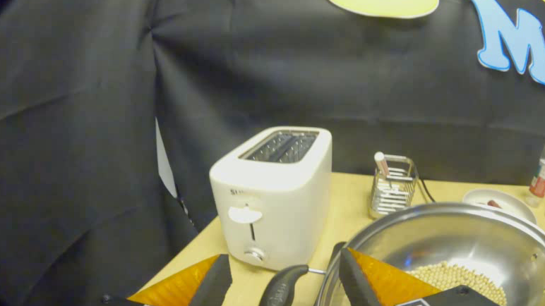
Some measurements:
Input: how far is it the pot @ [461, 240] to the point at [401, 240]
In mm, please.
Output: About 98 millimeters.
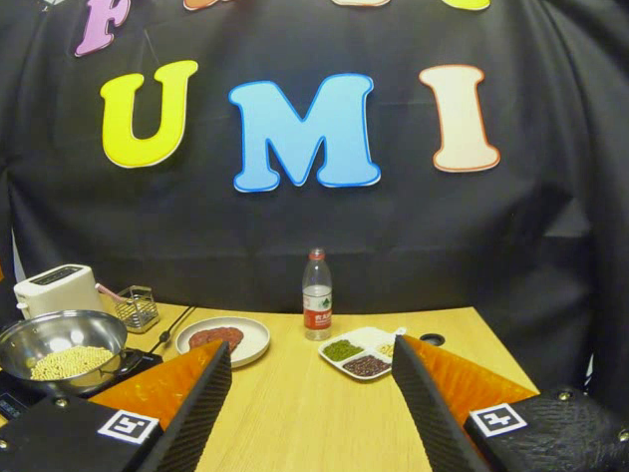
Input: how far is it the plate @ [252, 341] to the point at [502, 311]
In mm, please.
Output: About 611 millimeters.
